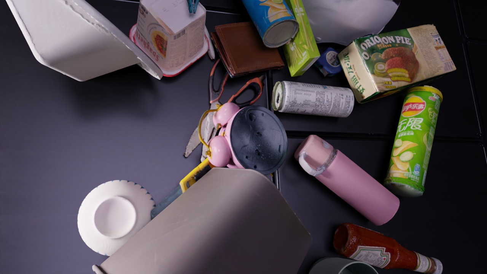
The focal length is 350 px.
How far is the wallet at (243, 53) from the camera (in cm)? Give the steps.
Edges: (211, 34), (284, 65)
True size across the view ≈ 14.9 cm
Apparent size = √((284 - 211)² + (65 - 34)²) = 79 px
Depth = focal length × true size / apparent size = 350 × 14.9 / 79 = 66.0 cm
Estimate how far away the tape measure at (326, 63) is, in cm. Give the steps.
Edges: (321, 53), (338, 73)
True size across the view ≈ 5.2 cm
Apparent size = √((338 - 321)² + (73 - 53)²) = 26 px
Depth = focal length × true size / apparent size = 350 × 5.2 / 26 = 70.0 cm
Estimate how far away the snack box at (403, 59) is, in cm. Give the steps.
Edges: (345, 76), (444, 43)
True size across the view ≈ 21.2 cm
Apparent size = √((444 - 345)² + (76 - 43)²) = 104 px
Depth = focal length × true size / apparent size = 350 × 21.2 / 104 = 71.3 cm
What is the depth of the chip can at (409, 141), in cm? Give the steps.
Edges: (425, 85), (402, 196)
True size across the view ≈ 22.2 cm
Apparent size = √((425 - 402)² + (196 - 85)²) = 113 px
Depth = focal length × true size / apparent size = 350 × 22.2 / 113 = 68.8 cm
